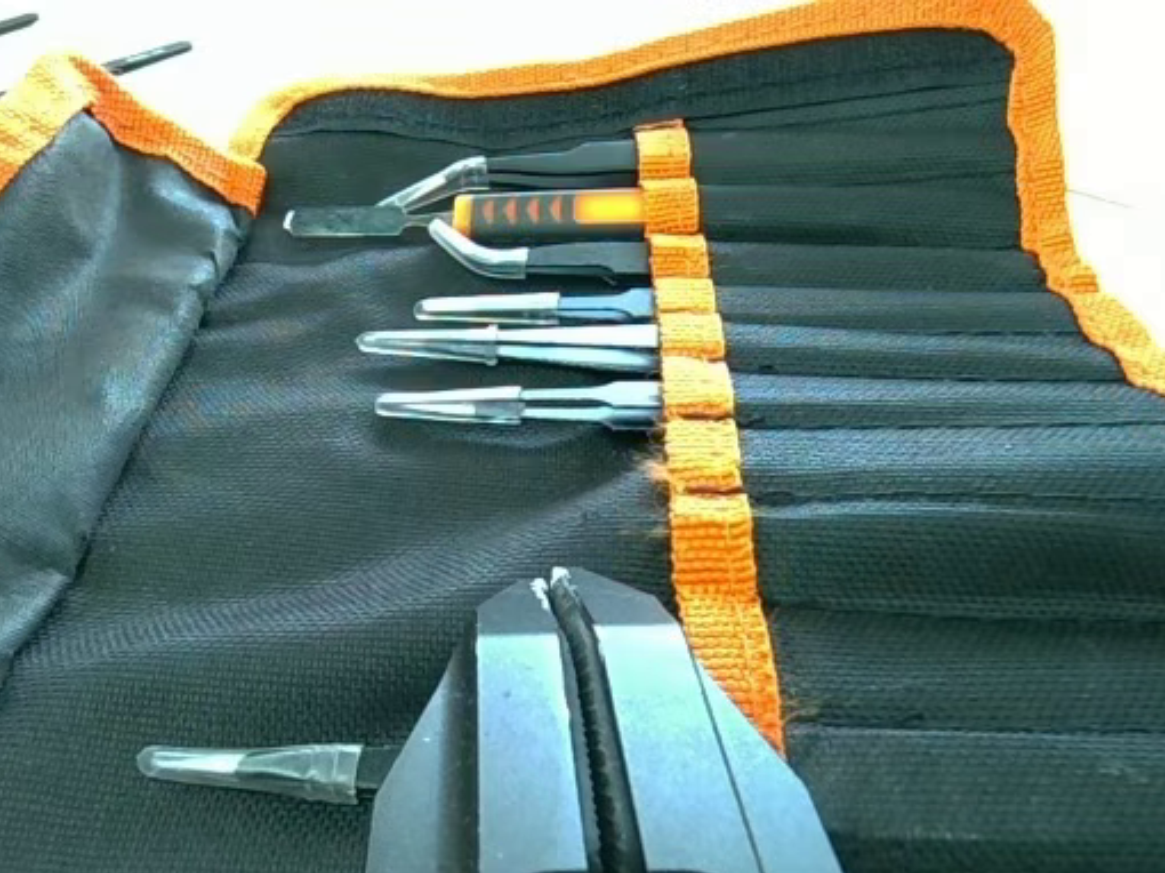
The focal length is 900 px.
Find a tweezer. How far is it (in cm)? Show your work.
Location: (627, 405)
Edges: (375, 405), (661, 405)
Apparent span = 661 - 375 = 286 px
Physical span ≈ 4.6 cm
Distance from the camera = focal length * physical span / apparent span = 900 * 4.6 / 286 = 14.5 cm
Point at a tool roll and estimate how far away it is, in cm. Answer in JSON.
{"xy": [83, 508], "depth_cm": 13.6}
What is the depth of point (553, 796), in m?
0.064
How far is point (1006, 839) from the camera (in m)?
0.092
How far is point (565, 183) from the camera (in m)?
0.186
